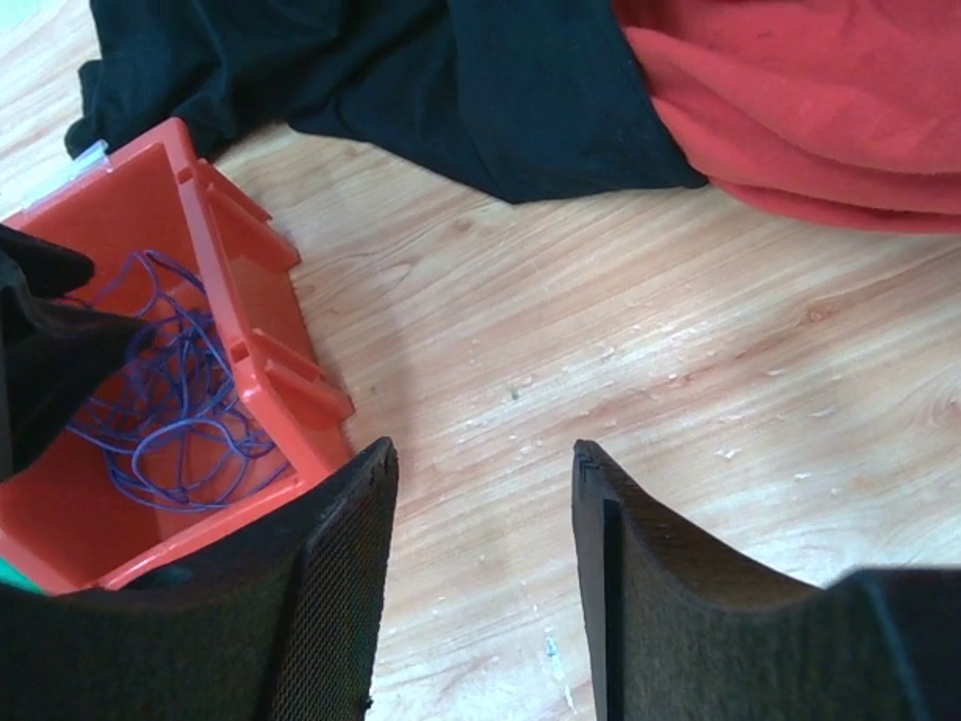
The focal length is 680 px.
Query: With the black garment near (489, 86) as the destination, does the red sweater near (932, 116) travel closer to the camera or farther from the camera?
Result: farther
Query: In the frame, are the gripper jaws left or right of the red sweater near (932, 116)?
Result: left
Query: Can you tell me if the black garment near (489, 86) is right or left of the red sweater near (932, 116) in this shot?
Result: left
